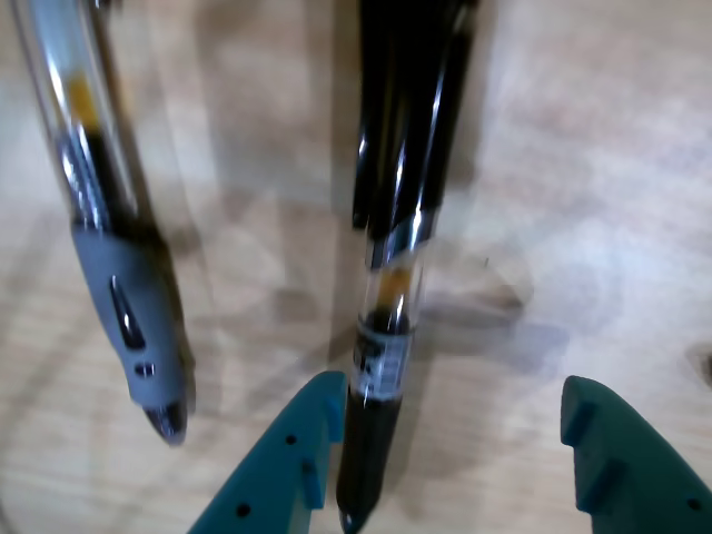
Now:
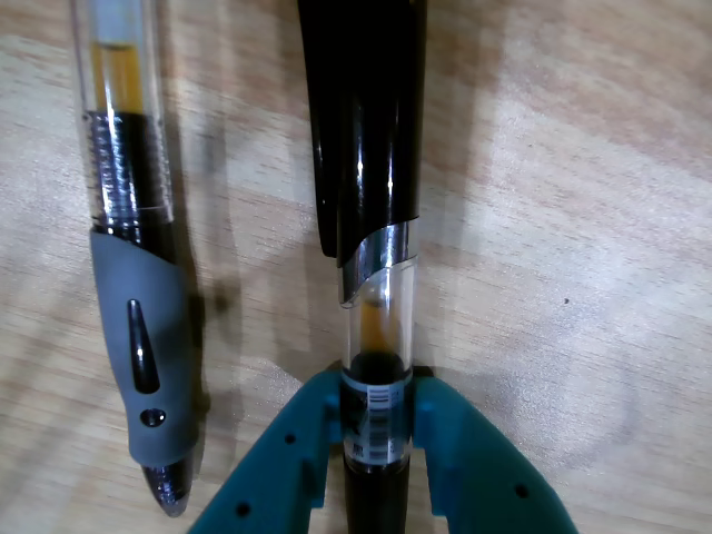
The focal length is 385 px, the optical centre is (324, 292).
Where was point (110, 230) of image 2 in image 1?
moved
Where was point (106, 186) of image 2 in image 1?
moved
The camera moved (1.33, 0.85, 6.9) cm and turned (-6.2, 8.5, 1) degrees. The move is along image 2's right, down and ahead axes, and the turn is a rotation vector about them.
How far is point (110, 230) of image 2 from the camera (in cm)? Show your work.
Match in image 1: it moved, so can't triangulate
Depth by eye ≈ 9.5 cm
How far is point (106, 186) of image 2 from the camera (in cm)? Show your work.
Match in image 1: it moved, so can't triangulate
Depth by eye ≈ 9.1 cm
